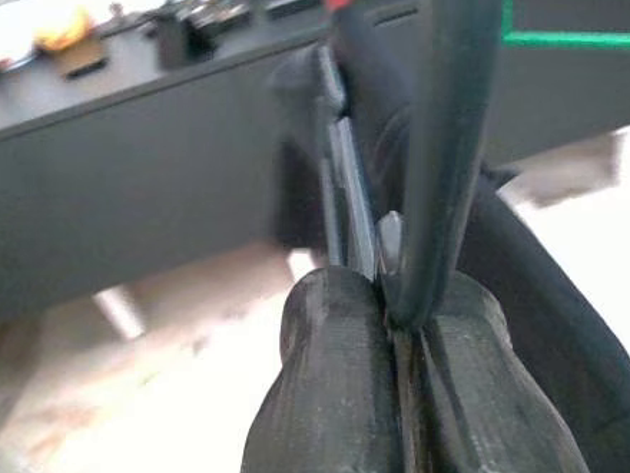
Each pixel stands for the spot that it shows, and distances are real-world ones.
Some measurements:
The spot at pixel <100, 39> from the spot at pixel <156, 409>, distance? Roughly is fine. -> 65 centimetres
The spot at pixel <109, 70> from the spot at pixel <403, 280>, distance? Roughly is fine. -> 92 centimetres
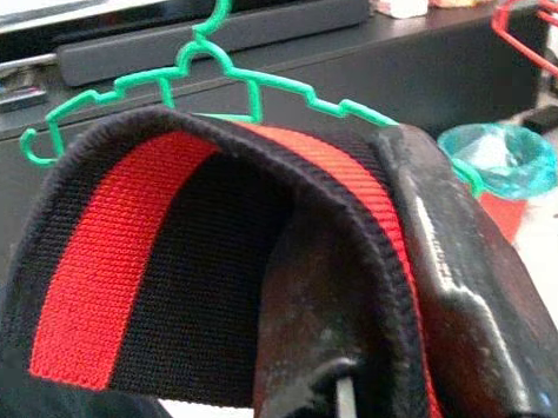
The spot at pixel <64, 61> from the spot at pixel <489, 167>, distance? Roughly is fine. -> 99 centimetres
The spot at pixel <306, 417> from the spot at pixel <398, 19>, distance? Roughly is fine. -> 130 centimetres
